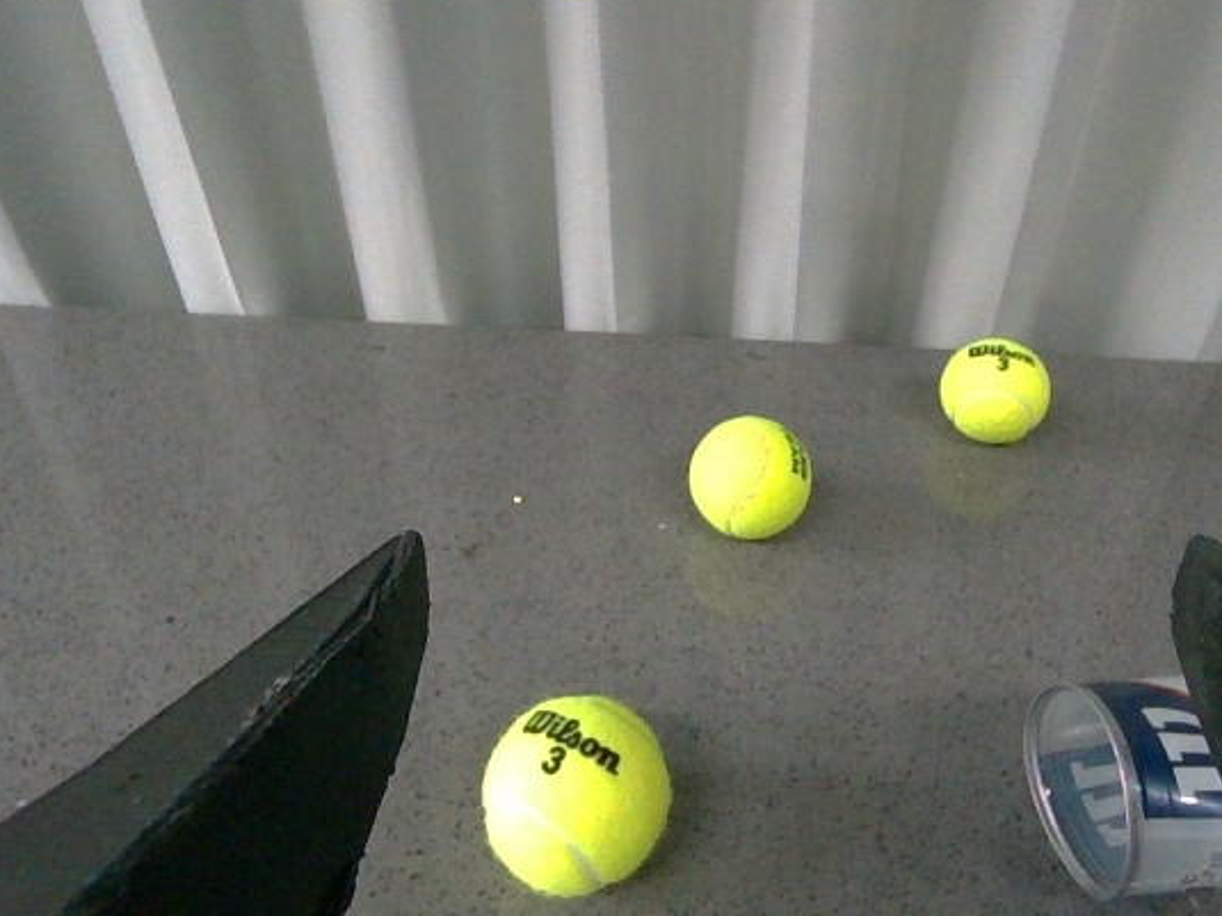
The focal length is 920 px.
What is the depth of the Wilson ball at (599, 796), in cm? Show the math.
Real span ≈ 6.9 cm
Edge pixels: (480, 796), (672, 796)
Apparent span = 672 − 480 = 192 px
Distance = focal length × real span ÷ apparent span = 920 × 6.9 ÷ 192 = 33.1 cm
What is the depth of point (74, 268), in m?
0.71
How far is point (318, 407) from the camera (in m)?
0.60
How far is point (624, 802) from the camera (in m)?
0.32
